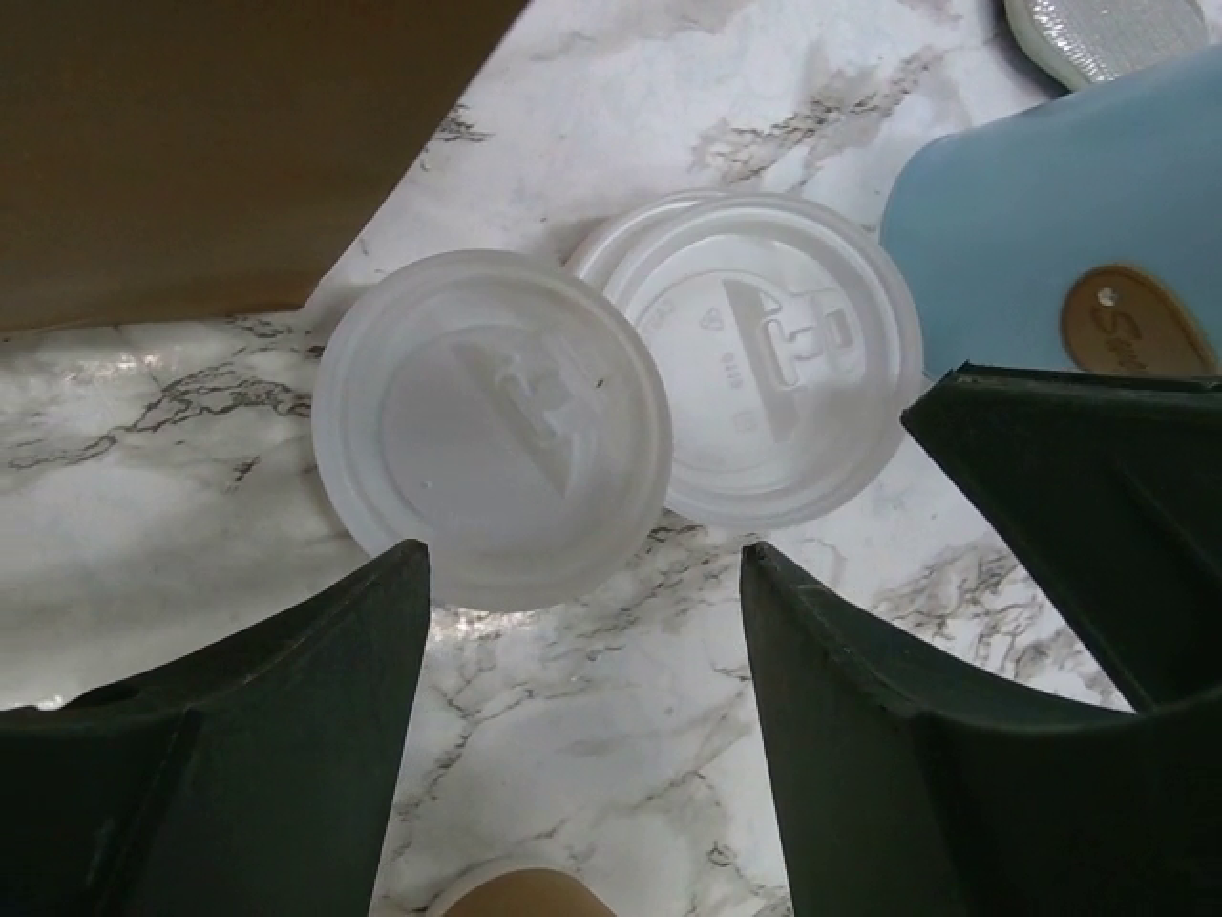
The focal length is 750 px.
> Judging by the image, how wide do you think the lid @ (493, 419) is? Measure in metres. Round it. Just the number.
0.09
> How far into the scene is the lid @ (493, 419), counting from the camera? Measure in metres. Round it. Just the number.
0.19
